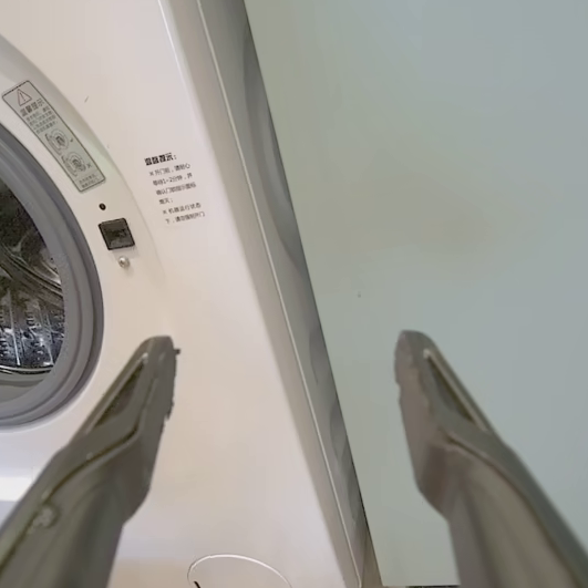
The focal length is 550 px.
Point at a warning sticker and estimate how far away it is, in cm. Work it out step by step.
Pixel: (22, 98)
Edges: (14, 86), (96, 185)
Apparent size = √((96 − 14)² + (185 − 86)²) = 129 px
Actual size ≈ 8.4 cm
Depth = focal length × actual size / apparent size = 550 × 8.4 / 129 = 35.8 cm
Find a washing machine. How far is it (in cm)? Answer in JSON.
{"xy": [38, 197], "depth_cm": 39.9}
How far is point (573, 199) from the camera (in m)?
0.336
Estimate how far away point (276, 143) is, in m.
0.355
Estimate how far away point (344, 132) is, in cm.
33.6
